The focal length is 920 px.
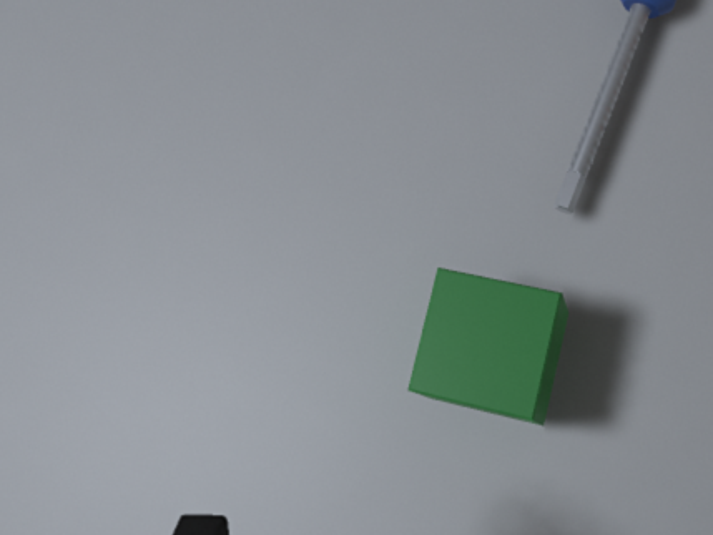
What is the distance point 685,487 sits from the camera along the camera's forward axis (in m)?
0.219

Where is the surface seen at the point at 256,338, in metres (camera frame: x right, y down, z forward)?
(-0.028, 0.020, 0.258)

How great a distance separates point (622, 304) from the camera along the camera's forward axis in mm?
232

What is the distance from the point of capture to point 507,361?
0.682 feet

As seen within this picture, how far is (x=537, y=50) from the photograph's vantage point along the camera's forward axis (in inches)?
9.95

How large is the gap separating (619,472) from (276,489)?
90mm

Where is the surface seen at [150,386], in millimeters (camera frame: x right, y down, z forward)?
(-58, 34, 264)

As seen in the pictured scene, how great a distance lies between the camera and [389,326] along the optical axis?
0.248m

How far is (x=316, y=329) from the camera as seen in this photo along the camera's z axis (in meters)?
0.254

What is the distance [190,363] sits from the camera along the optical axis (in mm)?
262

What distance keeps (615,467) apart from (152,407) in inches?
5.02

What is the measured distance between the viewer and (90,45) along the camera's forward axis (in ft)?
0.962

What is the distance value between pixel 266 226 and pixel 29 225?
0.251ft

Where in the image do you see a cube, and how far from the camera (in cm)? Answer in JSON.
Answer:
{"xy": [491, 346], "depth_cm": 21.0}
